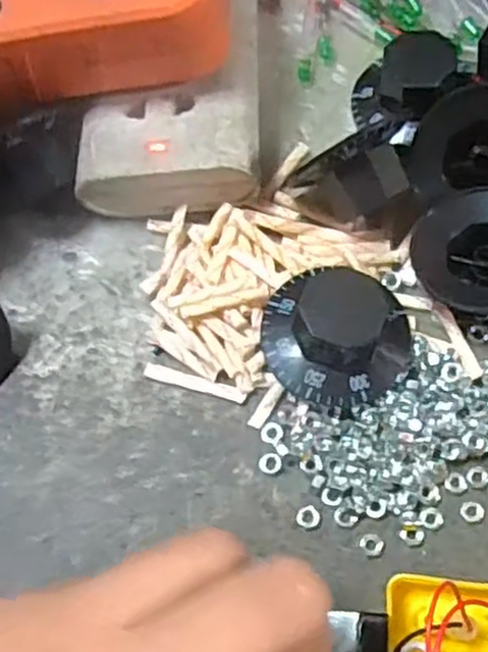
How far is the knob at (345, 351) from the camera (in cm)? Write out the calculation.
Endpoints: (260, 343), (412, 343)
Actual size ≈ 4.8 cm
Size in the image = 412 − 260 = 152 px
Focal length ≈ 750 px
Distance from the camera = focal length × actual size / size in the image = 750 × 4.8 / 152 = 23.7 cm
